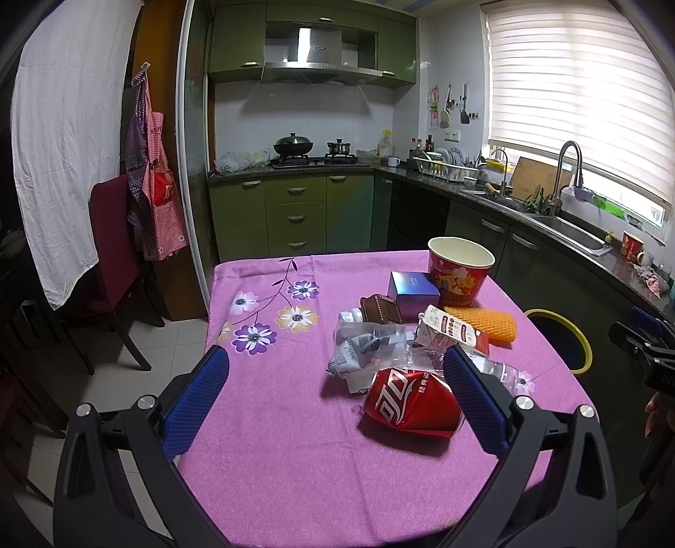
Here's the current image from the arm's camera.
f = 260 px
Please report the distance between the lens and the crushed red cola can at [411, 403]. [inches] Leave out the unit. 9.6
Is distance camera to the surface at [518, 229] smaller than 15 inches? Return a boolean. false
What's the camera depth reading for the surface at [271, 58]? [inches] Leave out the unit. 65.0
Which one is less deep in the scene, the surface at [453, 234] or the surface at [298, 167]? surface at [453, 234]
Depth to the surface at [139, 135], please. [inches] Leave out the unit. 32.8
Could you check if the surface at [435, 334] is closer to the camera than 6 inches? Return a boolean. false
